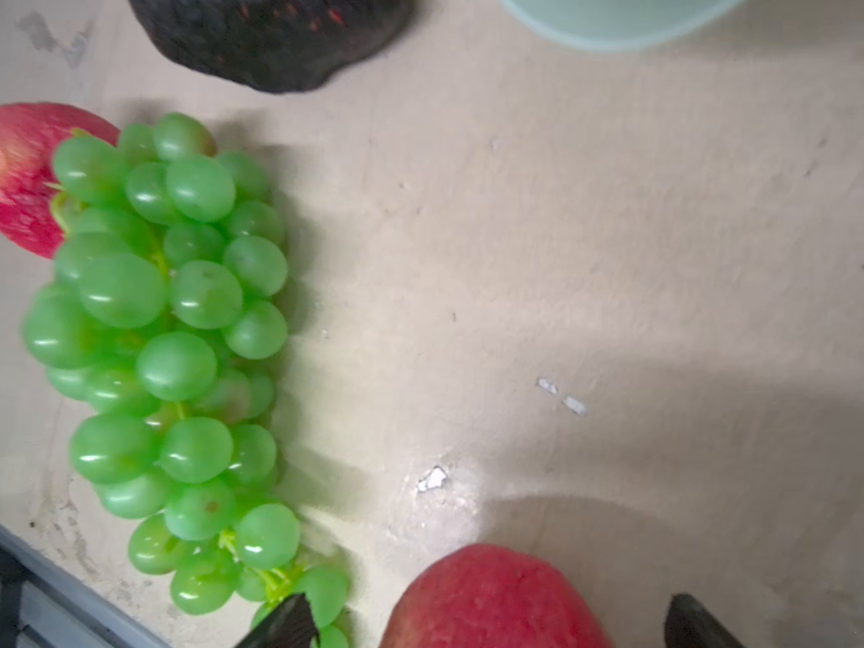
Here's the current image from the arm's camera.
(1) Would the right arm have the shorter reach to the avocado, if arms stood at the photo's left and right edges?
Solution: no
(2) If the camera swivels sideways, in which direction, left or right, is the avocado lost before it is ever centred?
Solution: right
